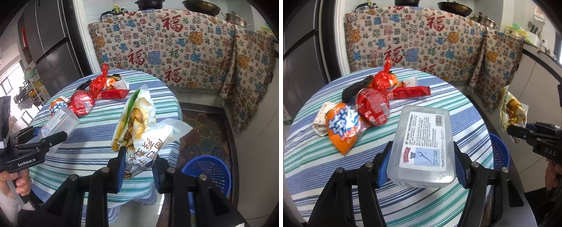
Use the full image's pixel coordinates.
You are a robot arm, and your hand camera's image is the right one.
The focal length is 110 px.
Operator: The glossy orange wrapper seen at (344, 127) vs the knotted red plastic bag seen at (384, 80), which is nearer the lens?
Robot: glossy orange wrapper
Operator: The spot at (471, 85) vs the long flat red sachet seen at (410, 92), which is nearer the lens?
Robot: long flat red sachet seen at (410, 92)
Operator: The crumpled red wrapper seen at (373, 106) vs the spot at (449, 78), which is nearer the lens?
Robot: crumpled red wrapper seen at (373, 106)
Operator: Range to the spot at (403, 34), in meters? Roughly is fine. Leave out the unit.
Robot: 0.49
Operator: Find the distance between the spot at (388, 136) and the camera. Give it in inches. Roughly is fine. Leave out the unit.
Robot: 8
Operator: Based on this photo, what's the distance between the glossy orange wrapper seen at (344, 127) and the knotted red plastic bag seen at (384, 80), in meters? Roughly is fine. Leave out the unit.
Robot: 0.17
